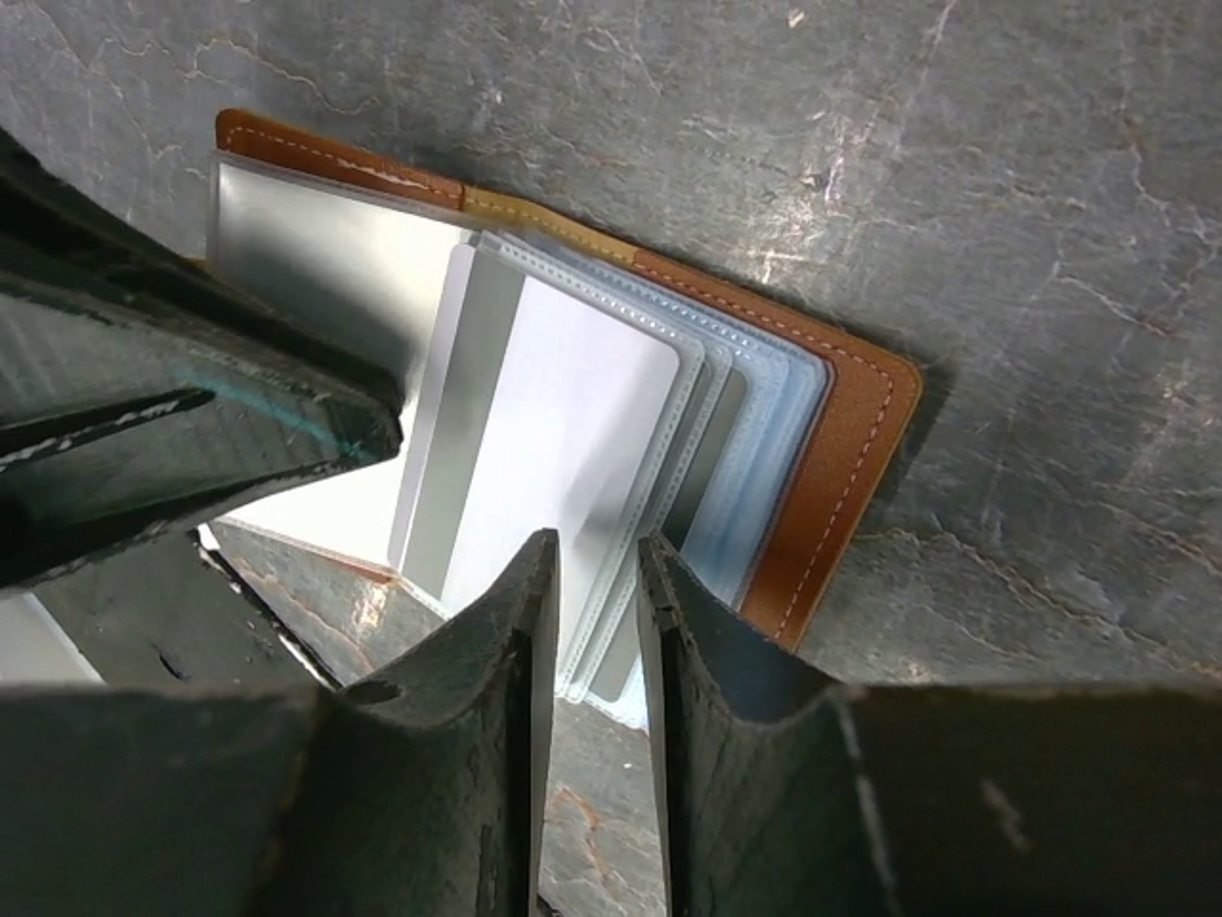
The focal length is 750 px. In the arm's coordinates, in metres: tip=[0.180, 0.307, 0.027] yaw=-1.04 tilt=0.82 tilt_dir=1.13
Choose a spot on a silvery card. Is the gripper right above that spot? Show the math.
Silvery card: pixel (554, 430)
Spot straight below the gripper: (610, 541)
Error right in the image ~ -0.012 m
Error up in the image ~ 0.022 m
Image right, in the arm's axes = (cos(yaw), sin(yaw)) = (cos(-1.04), sin(-1.04)) = (0.506, -0.862)
Image up, in the arm's axes = (-sin(yaw), cos(yaw)) = (0.862, 0.506)
Move = error right * image right + error up * image up = -0.012 * (0.506, -0.862) + 0.022 * (0.862, 0.506) = (0.013, 0.021) m
New position = tip + move = (0.180, 0.307) + (0.013, 0.021) = (0.193, 0.328) m
Distance to move = sqrt(0.013**2 + 0.021**2) = 0.025 m
Lined up (within 0.02 m)? 0.025 >= 0.02, so no
